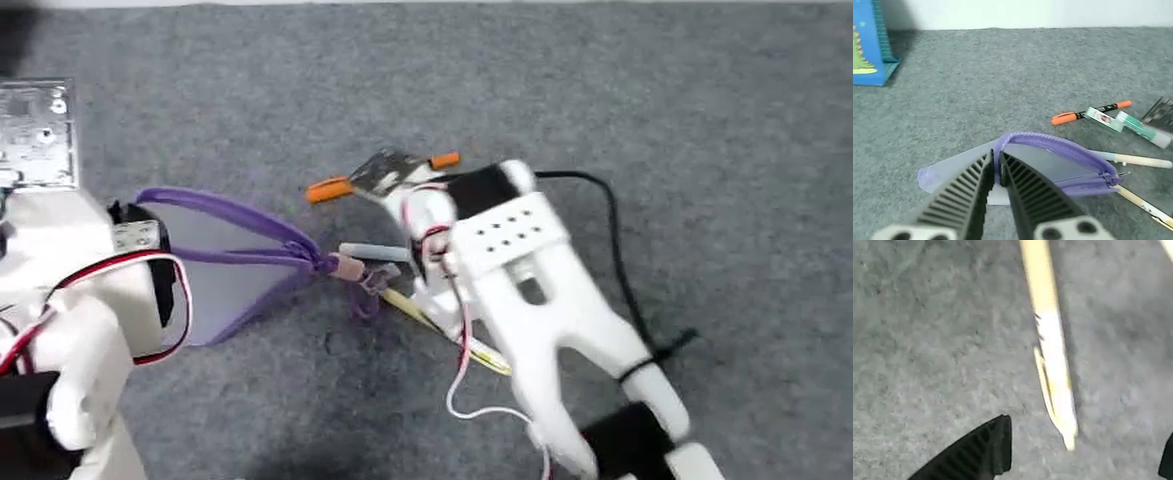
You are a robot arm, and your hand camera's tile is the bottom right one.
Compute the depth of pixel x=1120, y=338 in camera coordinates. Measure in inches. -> 7.1 in.
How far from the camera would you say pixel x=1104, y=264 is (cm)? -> 16.6 cm.
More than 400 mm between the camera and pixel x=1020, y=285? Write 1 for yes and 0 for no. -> 0
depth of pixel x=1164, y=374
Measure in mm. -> 188 mm.
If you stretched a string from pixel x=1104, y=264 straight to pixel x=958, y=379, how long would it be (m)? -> 0.095 m.
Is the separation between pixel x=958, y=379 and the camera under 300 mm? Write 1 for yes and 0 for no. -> 1
